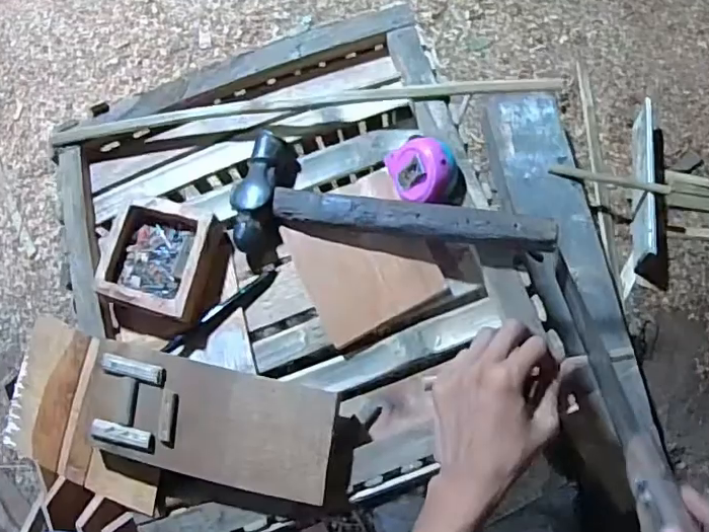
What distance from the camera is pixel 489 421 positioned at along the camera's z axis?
43.4cm

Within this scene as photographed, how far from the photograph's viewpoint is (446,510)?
408 mm

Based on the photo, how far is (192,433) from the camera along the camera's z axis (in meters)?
0.47

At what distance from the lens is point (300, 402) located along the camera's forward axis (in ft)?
1.55

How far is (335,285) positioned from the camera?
1.764 ft

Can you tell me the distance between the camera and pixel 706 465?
80.3 centimetres

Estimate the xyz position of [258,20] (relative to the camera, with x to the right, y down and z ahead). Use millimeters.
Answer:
(-209, -445, 1114)

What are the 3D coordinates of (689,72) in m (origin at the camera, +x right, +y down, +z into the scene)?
(0.591, -0.365, 0.984)

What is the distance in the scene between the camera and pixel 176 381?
48.7 centimetres

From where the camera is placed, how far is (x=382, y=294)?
1.721ft

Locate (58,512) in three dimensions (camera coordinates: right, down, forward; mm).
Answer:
(-439, 317, 747)

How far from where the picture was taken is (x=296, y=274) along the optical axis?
0.55 meters
